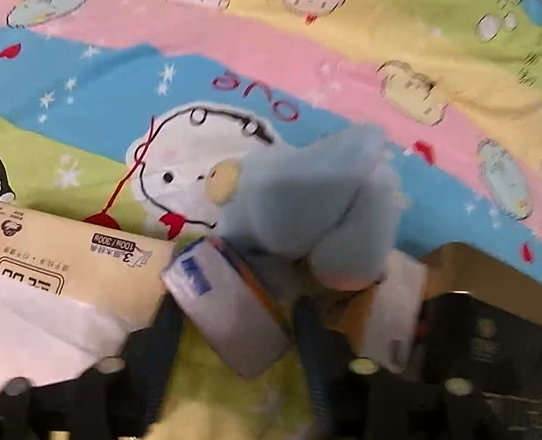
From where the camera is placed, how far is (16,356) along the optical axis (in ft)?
0.30

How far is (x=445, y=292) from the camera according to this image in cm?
12.1

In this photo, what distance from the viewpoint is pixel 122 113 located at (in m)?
0.21

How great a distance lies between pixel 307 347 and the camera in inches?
3.57

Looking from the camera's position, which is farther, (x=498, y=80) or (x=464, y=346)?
(x=498, y=80)

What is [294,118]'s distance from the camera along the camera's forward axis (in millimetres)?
247

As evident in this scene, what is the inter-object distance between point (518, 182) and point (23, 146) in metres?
0.50

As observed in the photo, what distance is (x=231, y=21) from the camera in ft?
0.97

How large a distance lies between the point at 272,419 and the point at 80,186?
0.18 meters

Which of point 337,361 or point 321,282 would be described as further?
point 321,282

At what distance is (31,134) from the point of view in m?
0.19

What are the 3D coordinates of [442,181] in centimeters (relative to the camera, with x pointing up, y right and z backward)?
(3.5, 15.8, -26.7)

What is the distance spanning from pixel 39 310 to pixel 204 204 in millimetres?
117

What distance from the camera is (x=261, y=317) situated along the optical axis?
0.11 meters

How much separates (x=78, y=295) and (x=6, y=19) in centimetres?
36.0

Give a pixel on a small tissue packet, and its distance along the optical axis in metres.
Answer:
(230, 310), 0.110 metres

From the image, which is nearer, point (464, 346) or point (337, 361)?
point (337, 361)

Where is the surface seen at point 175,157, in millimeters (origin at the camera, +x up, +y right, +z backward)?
(42, -63, -208)
